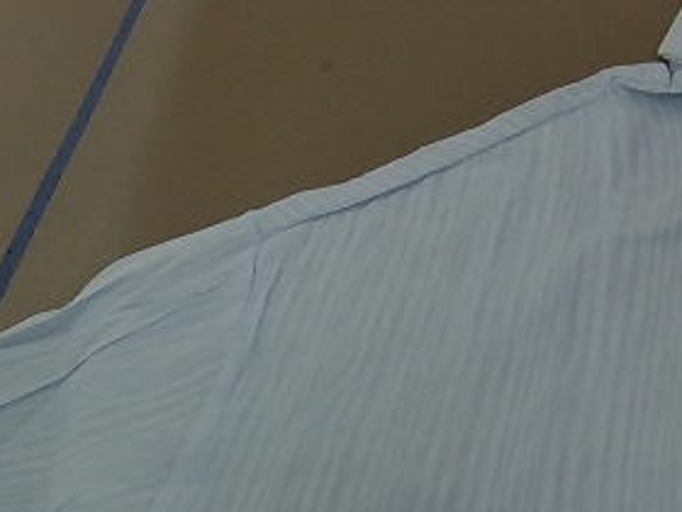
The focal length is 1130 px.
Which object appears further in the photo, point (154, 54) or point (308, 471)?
point (154, 54)

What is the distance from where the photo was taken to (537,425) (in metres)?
0.331

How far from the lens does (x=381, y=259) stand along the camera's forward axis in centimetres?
39.5

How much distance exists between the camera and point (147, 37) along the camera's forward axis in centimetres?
54.9

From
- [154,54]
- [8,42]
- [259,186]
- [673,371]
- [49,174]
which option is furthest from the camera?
[8,42]

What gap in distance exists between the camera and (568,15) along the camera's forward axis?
0.457 metres

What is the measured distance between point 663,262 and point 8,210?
0.903 feet

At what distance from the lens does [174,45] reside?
0.536 m

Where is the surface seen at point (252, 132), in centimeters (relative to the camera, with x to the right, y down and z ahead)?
(-3.7, -5.1, 46.8)

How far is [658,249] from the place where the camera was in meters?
0.363

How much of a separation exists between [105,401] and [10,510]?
4.9cm

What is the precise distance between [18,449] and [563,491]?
7.26 inches

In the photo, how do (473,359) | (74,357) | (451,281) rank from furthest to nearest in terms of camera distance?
(74,357)
(451,281)
(473,359)

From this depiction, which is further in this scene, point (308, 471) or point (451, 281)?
point (451, 281)

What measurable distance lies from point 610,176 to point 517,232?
0.036 meters

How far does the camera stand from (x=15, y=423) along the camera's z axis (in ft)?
1.283

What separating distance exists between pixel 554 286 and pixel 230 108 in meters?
0.182

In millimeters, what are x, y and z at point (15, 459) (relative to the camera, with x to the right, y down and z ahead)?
(-112, 71, 379)

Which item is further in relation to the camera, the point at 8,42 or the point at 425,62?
the point at 8,42

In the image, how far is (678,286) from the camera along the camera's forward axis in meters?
0.350

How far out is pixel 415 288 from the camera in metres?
0.382

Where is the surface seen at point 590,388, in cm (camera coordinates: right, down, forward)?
(7.1, 3.8, 33.5)

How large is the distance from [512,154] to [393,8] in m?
0.120
